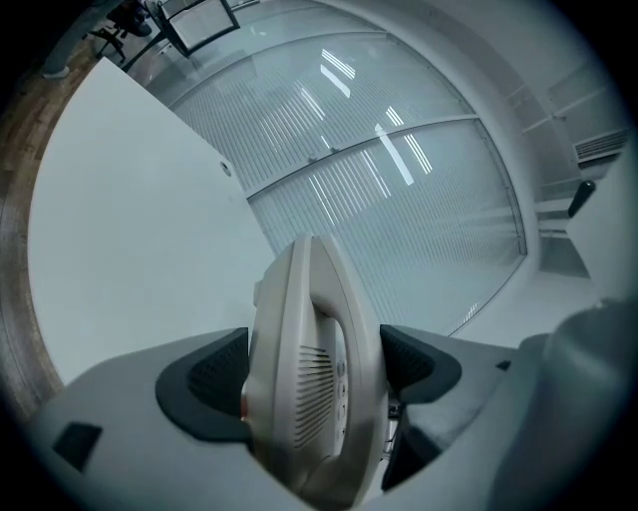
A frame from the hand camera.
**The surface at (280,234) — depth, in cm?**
about 65.3 cm

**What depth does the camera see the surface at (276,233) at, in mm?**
about 652 mm

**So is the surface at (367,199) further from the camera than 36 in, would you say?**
nope

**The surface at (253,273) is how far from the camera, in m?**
about 0.401 m

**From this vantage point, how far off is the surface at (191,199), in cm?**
about 26.1 cm

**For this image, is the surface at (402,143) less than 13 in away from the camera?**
nope

